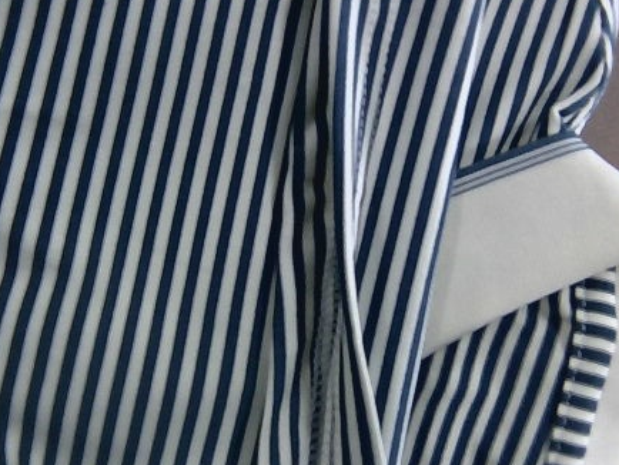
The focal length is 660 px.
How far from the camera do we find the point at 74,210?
0.519ft

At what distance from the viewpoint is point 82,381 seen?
154 millimetres

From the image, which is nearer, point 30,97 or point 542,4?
point 30,97

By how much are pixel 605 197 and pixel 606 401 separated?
2.19 inches

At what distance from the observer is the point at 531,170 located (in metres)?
0.180

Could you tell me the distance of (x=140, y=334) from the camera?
6.22 inches

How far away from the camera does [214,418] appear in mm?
160

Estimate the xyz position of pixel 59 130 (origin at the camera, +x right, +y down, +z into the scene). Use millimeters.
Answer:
(-61, -25, 159)

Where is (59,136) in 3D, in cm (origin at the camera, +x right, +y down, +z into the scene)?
(-6.1, -2.4, 15.9)

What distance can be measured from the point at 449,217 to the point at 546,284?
0.032 metres

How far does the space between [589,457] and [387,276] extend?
77 mm

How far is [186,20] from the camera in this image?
0.165m

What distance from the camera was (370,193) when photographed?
0.170 meters

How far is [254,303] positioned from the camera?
0.165m

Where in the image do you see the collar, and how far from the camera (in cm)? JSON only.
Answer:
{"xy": [536, 240], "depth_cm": 17.9}

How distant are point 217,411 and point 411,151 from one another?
3.22 inches

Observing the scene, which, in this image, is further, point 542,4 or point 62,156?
point 542,4

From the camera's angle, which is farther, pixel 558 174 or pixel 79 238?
pixel 558 174
